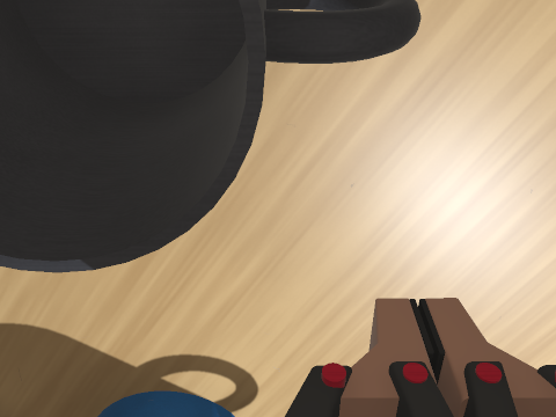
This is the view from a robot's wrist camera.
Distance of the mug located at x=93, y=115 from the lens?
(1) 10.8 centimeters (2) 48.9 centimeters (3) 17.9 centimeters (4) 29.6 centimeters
3
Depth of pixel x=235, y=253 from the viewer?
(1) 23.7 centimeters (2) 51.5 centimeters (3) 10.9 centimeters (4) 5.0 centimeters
1
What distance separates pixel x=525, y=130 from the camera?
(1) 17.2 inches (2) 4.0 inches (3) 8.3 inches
3
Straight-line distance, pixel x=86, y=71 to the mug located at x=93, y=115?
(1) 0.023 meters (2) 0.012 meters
1
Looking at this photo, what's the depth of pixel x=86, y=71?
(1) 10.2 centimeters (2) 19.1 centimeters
2
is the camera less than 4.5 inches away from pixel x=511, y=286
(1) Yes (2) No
2
